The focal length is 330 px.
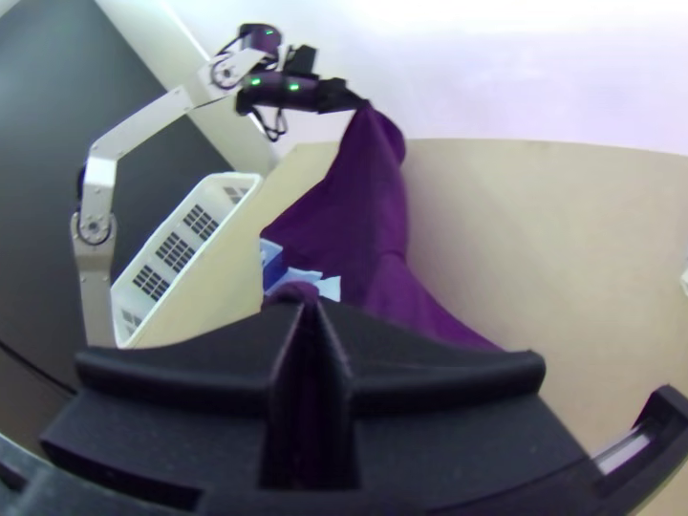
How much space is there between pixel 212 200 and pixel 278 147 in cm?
31.4

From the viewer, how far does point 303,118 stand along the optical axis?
90.8 cm

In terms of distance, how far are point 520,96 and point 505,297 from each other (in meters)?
0.395

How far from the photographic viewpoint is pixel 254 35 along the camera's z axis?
368 millimetres

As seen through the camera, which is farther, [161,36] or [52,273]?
[52,273]

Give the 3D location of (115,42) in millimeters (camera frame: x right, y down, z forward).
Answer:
(-1060, -984, 1001)

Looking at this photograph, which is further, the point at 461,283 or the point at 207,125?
the point at 207,125

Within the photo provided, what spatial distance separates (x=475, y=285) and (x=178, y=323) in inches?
20.65

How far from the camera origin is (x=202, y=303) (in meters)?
0.574

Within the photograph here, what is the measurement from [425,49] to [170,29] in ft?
3.047

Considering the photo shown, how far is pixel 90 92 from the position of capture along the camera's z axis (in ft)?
3.295

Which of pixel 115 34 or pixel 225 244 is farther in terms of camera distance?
pixel 115 34

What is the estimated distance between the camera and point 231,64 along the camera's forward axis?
383 mm

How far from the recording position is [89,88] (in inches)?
39.12

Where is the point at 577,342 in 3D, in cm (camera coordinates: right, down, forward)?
(22.3, 8.7, 24.8)

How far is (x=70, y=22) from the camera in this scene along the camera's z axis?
2.603ft

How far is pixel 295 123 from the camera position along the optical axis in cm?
95.6

